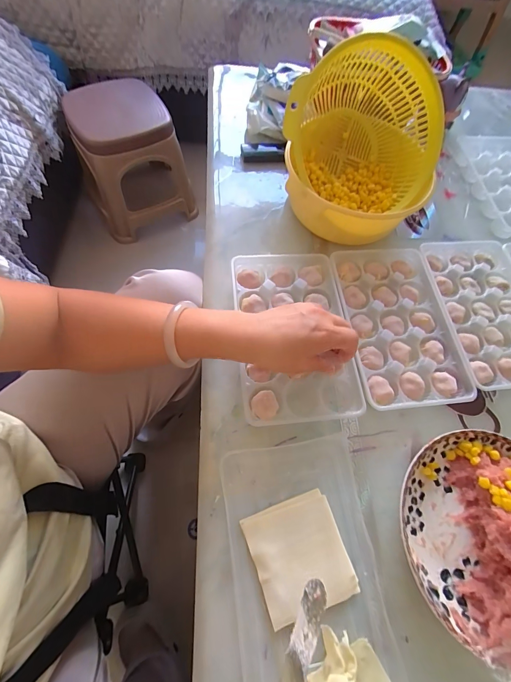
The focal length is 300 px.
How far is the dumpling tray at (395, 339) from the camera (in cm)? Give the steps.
Edges: (383, 249), (424, 406)
True size ≈ 21.5 cm
Size in pixels = √((424 − 383)² + (406 − 249)²) = 162 px
Depth = focal length × true size ÷ size in pixels = 300 × 21.5 ÷ 162 = 39.8 cm
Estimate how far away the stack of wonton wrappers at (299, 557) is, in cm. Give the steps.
Edges: (287, 500), (328, 608)
True size ≈ 11.3 cm
Size in pixels = √((328 − 287)² + (608 − 500)²) = 116 px
Depth = focal length × true size ÷ size in pixels = 300 × 11.3 ÷ 116 = 29.2 cm
